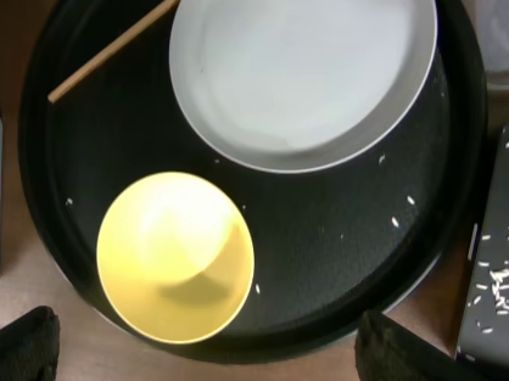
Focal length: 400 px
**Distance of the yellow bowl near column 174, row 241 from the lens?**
That's 12.5 in.

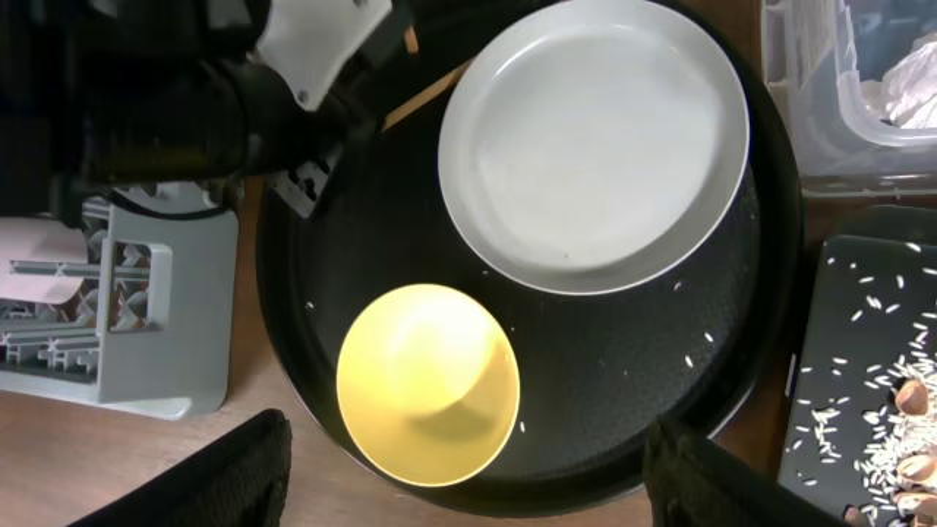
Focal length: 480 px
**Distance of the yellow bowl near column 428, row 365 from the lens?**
That's 12.8 in.

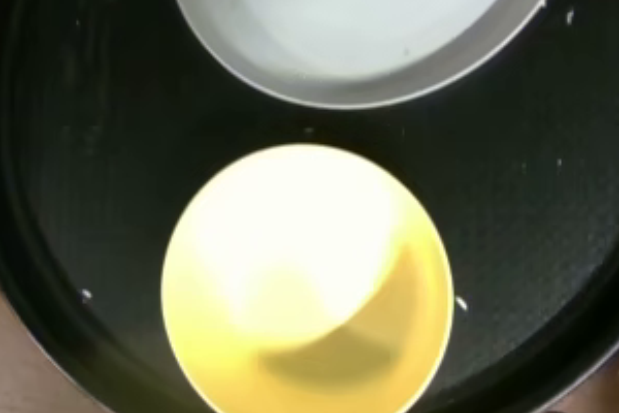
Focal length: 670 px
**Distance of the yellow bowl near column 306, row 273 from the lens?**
That's 12.0 in.

